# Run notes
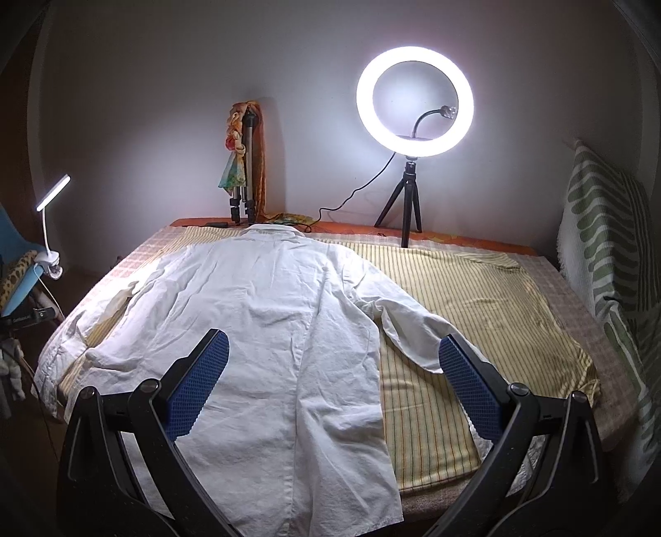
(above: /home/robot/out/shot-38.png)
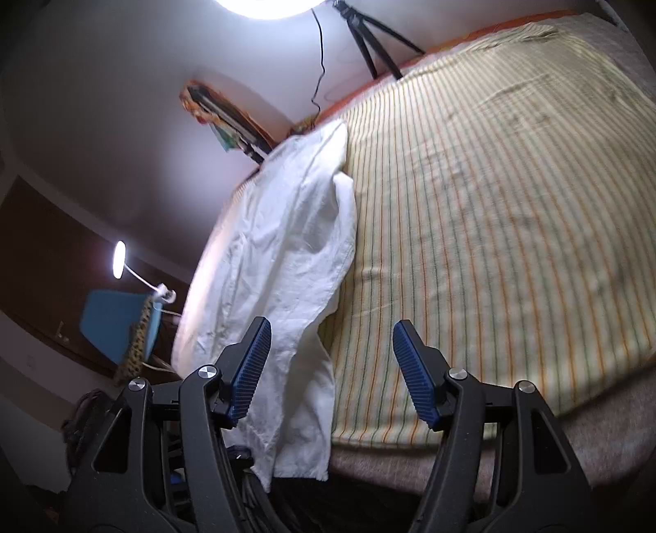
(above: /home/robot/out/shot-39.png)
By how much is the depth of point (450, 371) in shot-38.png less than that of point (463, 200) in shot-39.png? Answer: 8.2 cm.
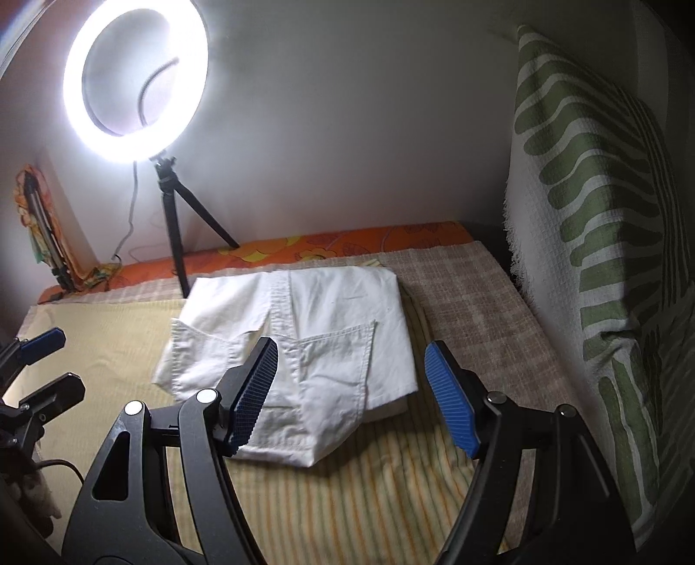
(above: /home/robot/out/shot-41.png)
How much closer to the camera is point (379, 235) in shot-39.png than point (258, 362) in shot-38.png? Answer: 8.5 cm.
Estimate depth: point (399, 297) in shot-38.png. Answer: 42.0 cm.
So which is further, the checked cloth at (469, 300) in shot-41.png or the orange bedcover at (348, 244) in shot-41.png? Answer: The orange bedcover.
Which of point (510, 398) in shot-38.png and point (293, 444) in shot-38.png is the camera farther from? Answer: Point (293, 444) in shot-38.png.
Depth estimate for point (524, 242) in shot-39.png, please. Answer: 12.4 cm.
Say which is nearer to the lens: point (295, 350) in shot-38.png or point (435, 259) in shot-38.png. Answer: Point (295, 350) in shot-38.png.
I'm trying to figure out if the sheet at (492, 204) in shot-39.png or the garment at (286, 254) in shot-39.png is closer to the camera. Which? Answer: The sheet.
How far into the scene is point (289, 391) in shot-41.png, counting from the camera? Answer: 21.1 cm.
